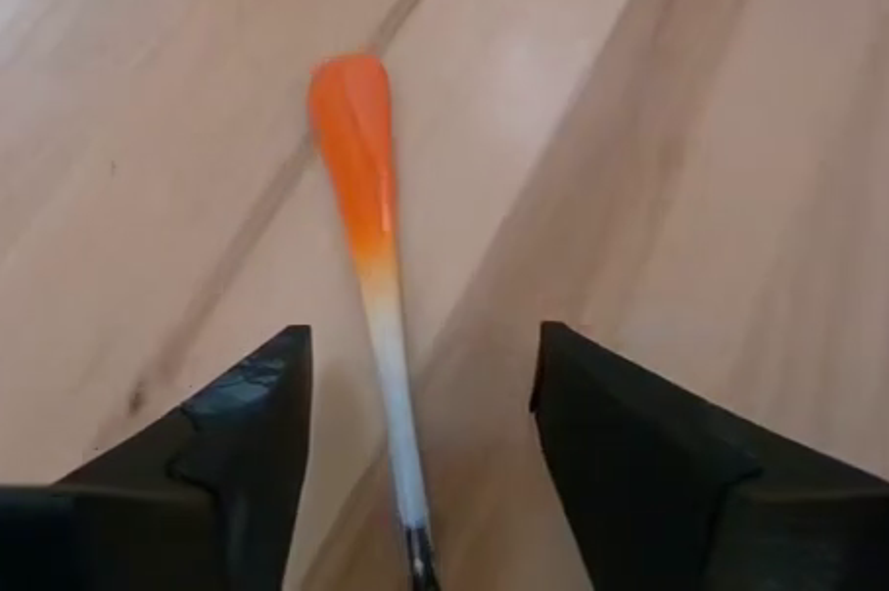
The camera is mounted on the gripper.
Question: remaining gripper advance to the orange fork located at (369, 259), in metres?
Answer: about 0.019 metres

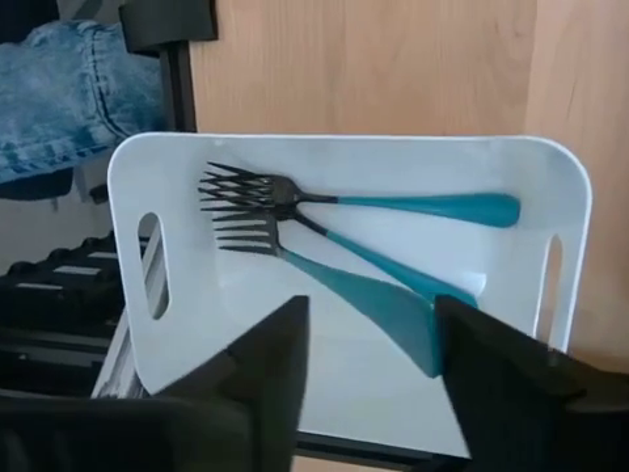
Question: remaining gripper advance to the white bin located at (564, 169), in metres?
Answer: about 0.053 metres

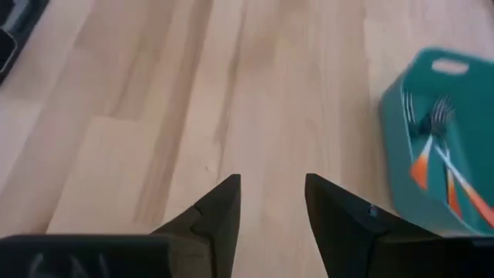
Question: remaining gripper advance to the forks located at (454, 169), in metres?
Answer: about 0.178 metres

